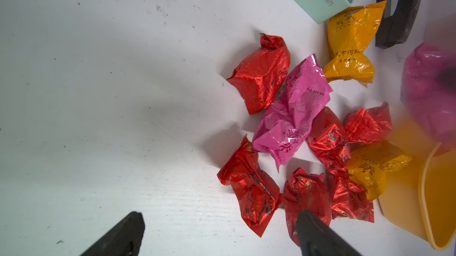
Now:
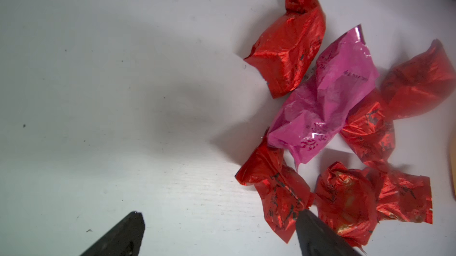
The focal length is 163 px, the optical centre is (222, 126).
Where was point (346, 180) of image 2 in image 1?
[307, 183]
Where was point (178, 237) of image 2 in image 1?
[156, 245]
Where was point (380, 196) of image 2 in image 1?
[334, 197]
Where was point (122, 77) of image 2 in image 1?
[110, 87]
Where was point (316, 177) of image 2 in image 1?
[284, 183]
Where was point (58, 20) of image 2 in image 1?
[50, 31]
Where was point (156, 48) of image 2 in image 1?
[145, 63]
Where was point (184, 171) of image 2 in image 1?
[165, 178]
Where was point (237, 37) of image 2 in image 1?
[217, 60]
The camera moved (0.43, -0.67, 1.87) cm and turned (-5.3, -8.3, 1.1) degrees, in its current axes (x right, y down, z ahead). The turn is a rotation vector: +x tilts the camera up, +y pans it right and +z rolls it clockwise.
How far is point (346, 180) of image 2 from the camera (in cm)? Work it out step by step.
In image 1: (307, 183)
Lens distortion: small
Corrected for the turn = (307, 183) rotated by (5.3, 8.3, -1.1) degrees = (338, 169)
Parallax in y = 169 - 180 = -11 px
Pixels from centre = 169 - 126 = 43 px
Depth = (focal length * move down - pixels from centre * move ahead) / parallax = (163 * (-0.67) - 43 * 1.87) / (-11) = (-109.21 - 80.41) / (-11) = -189.62 / (-11) = 17.2 cm
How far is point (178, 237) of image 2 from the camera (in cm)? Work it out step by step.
In image 1: (156, 245)
Lens distortion: small, but non-square pixels can throw off triangulation
Estimated depth ~ 16.2 cm
